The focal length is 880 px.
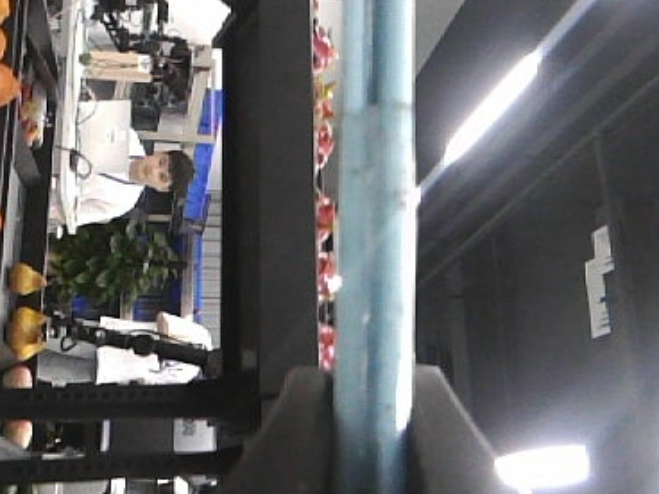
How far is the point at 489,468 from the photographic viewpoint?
9.1 centimetres

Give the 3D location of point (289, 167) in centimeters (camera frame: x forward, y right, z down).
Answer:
(158.8, -7.2, -14.3)

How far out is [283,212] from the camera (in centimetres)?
156.4

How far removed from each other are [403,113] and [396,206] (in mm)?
16

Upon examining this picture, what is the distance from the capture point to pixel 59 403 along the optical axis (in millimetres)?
1746

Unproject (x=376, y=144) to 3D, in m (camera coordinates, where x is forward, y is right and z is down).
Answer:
(0.112, 0.006, -0.013)

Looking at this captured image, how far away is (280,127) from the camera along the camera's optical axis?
161.3 cm

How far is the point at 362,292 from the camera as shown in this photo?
0.103m

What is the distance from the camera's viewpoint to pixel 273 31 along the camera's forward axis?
1.664 m

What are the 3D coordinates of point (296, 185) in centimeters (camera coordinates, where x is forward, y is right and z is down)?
(157.8, -5.9, -11.0)

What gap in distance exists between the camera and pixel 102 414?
69.69 inches

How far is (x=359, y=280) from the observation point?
0.102 m

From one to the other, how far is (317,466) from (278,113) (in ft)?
5.089

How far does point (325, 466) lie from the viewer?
0.102 m
